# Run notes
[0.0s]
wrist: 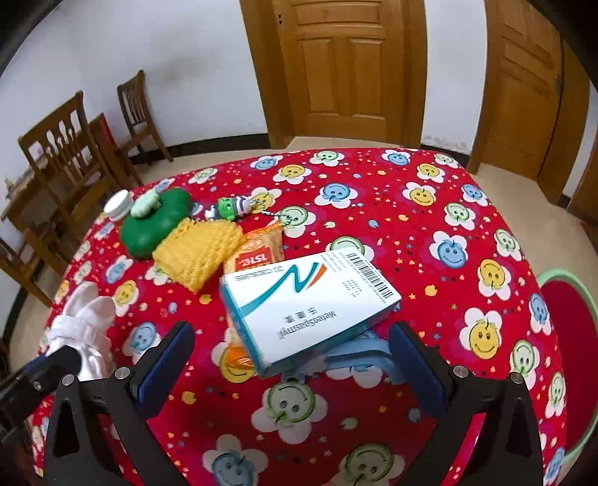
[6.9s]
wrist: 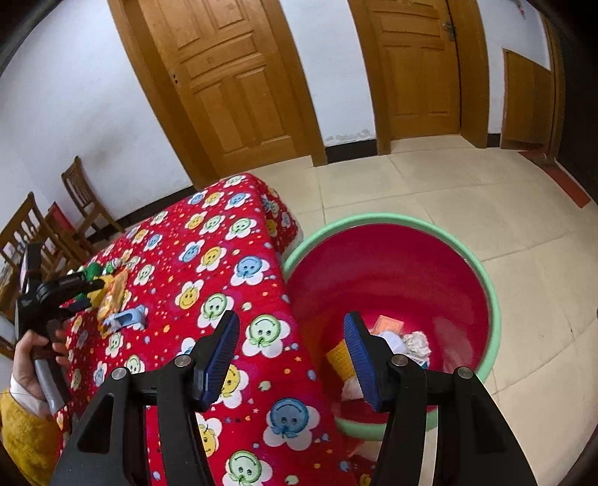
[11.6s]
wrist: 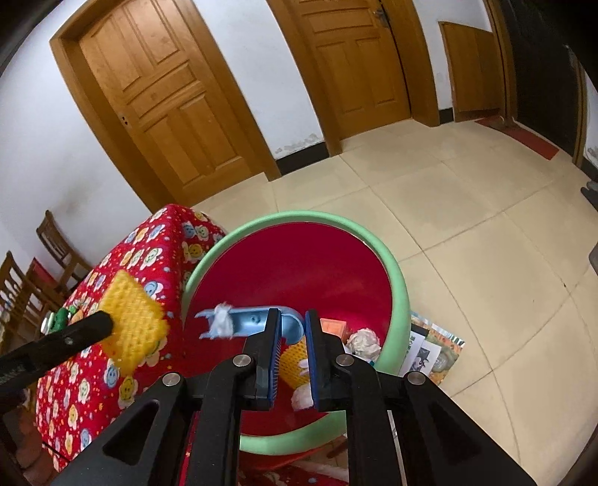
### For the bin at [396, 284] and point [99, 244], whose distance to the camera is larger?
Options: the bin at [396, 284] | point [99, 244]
point [99, 244]

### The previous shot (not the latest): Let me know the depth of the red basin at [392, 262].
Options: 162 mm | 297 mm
297 mm

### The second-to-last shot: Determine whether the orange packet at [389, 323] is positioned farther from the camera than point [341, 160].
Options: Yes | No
No

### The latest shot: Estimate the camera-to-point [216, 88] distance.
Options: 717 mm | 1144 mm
1144 mm

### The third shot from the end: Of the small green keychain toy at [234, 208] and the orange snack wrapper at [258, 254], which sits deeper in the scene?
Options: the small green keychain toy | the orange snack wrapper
the small green keychain toy

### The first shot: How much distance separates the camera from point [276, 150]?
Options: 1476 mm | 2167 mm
1476 mm

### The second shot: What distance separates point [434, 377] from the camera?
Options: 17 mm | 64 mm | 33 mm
64 mm

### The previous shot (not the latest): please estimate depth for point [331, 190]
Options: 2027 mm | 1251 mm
1251 mm

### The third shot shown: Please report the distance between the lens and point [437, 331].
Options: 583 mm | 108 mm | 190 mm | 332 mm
332 mm

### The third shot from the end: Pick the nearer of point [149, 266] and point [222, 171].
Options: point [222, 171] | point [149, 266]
point [149, 266]

